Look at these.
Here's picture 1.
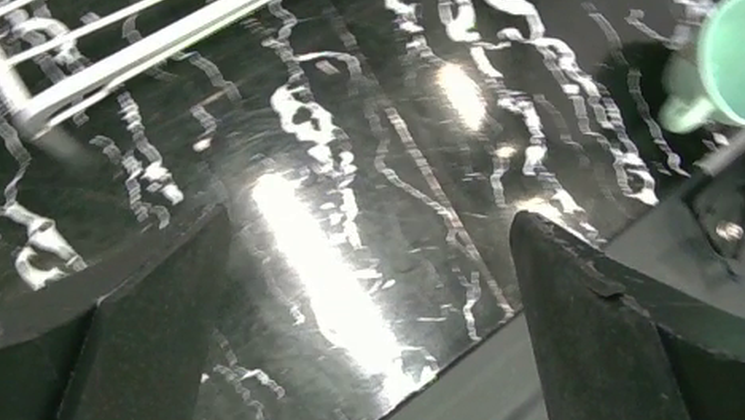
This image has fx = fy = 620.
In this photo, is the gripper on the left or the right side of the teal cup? left
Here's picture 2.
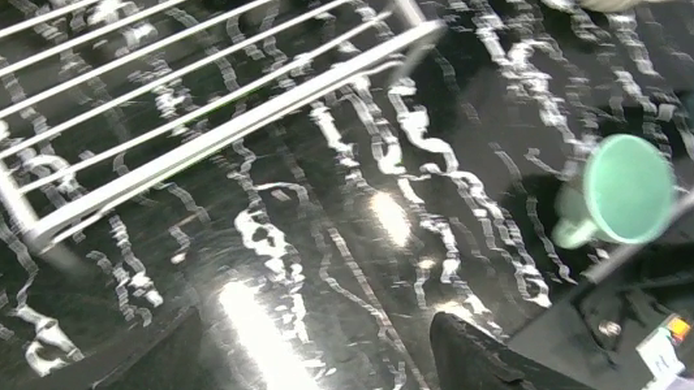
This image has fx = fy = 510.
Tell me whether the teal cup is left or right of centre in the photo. right
